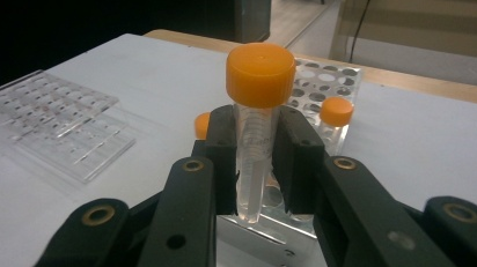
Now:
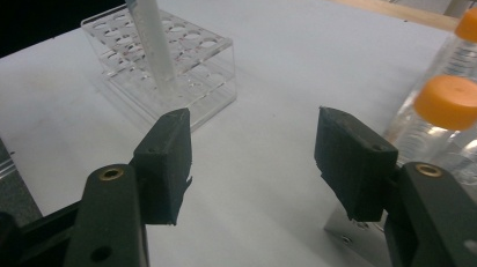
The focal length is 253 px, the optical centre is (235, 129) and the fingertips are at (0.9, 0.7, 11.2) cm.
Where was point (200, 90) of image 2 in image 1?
[100, 140]
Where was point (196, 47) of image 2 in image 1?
[88, 107]
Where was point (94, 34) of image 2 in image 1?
out of view
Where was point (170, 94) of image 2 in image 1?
[73, 147]
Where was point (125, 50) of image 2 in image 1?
[25, 116]
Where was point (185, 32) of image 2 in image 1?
[80, 95]
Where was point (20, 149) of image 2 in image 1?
out of view
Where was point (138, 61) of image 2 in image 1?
[38, 125]
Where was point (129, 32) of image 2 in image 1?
[28, 101]
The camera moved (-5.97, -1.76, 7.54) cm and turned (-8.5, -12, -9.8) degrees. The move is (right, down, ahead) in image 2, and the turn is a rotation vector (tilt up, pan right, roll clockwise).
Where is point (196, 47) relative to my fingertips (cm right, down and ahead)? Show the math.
Match in image 1: (88, 107)
Lens distortion: small
Without the rotation = (88, 107) rotated by (8.5, 12, 9.8) degrees = (157, 53)
Shift in x = 157 - 196 = -39 px
Pixels from centre = 157 - 235 = -78 px
Depth = (focal length * move right - pixels from centre * move ahead) / shift = (253 * (-5.97) - (-78) * 7.54) / (-39) = (-1510.41 - (-588.12)) / (-39) = -922.29 / (-39) = 23.6 cm
Right of the camera = (x - centre x) * depth / focal length = (196 - 235) * 23.6 / 253 = -3.6 cm
Down from the camera = (y - centre y) * depth / focal length = (47 - 129) * 23.6 / 253 = -7.6 cm
From the fingertips = (right, down, depth) - fingertips = (-3.6, -7.6, 23.6) - (0.9, 0.7, 11.2) = (-4.5, -8.3, 12.4) cm
If I closed now, would that point be between the fingertips? no
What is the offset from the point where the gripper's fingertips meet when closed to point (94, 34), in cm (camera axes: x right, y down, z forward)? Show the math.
Match in image 1: out of view, so can't triangulate
Depth ≈ 25.9 cm
Right of the camera ≈ -14.7 cm
Down from the camera ≈ -9.9 cm
From the fingertips = (right, down, depth) - fingertips = (-14.7, -9.9, 25.9) - (0.9, 0.7, 11.2) = (-15.6, -10.6, 14.7) cm
If I closed now, would that point be between the fingertips? no
